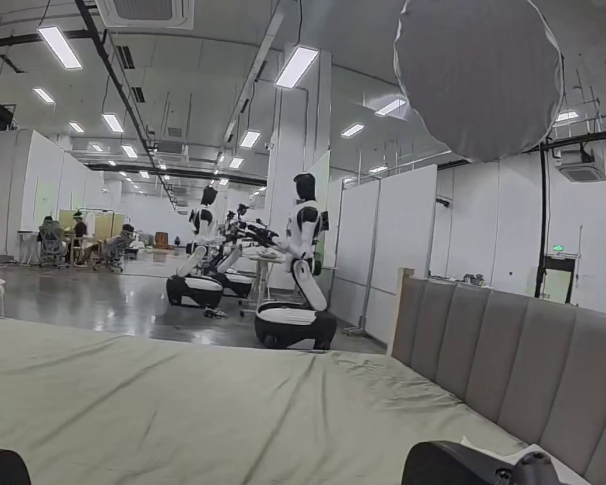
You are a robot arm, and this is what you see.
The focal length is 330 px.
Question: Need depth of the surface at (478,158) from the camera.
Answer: 135 cm.

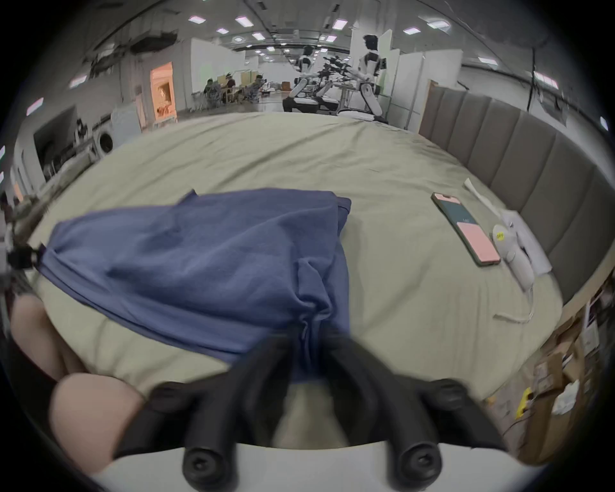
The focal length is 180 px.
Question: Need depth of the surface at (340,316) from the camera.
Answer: 11 cm.

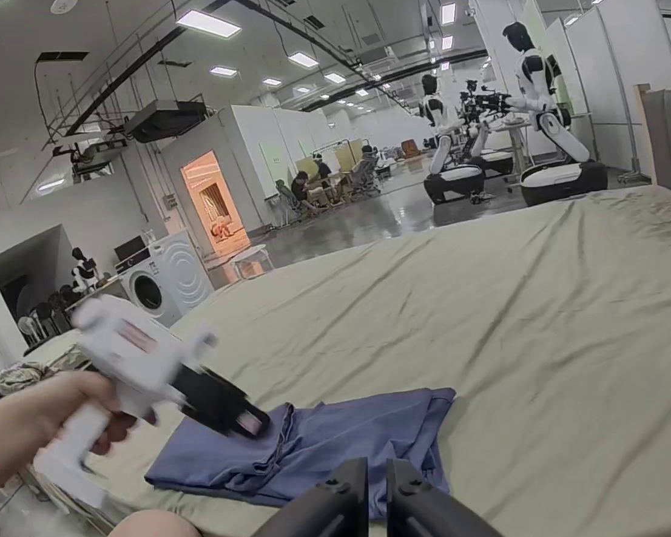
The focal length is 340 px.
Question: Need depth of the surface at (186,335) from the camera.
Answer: 113 cm.

